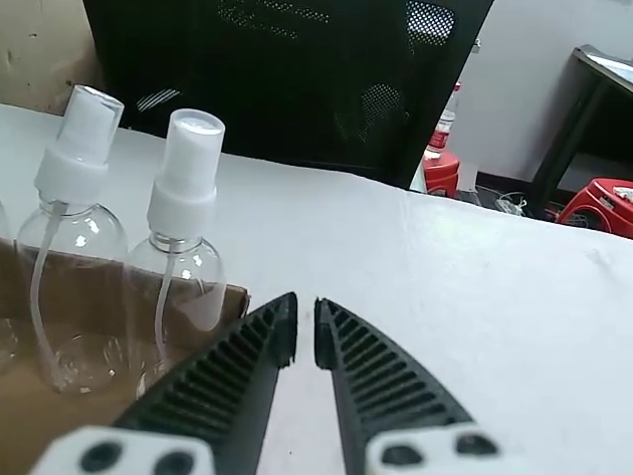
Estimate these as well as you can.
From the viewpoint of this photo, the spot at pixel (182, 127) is 15.2 cm away.
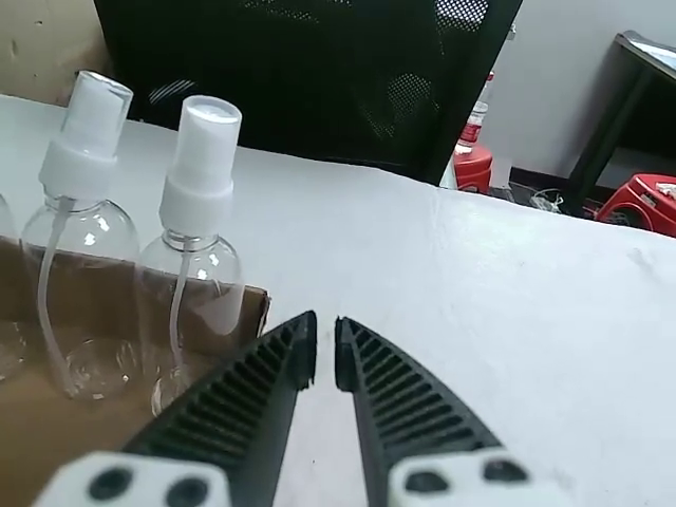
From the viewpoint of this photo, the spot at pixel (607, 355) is 35.8 cm away.
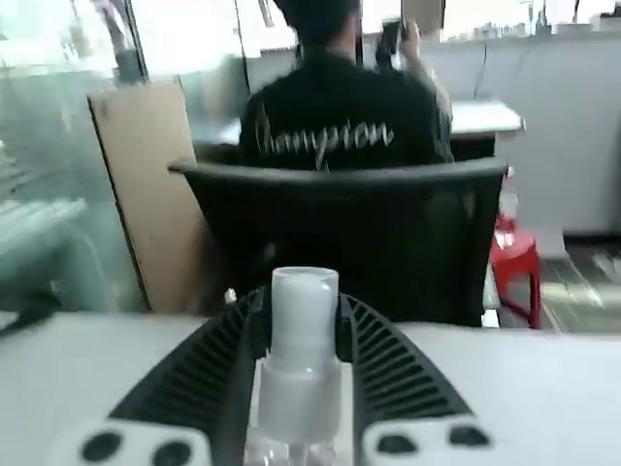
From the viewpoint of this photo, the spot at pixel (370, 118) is 74.4 cm away.
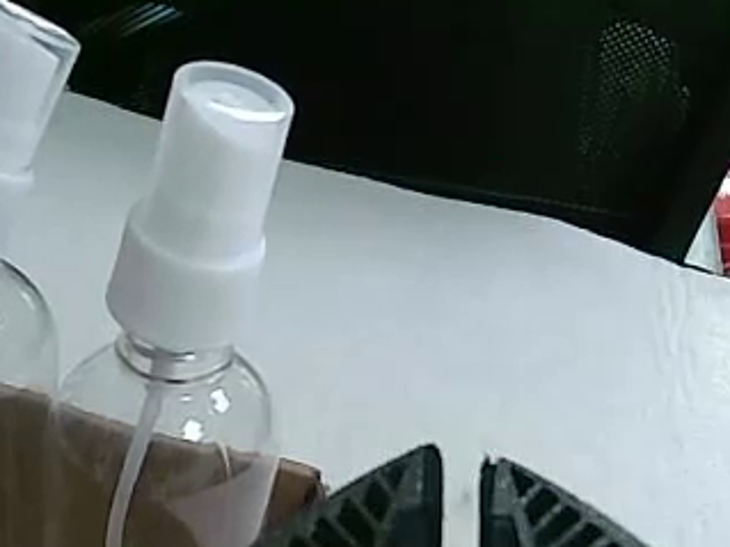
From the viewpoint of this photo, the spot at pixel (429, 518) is 13.3 cm away.
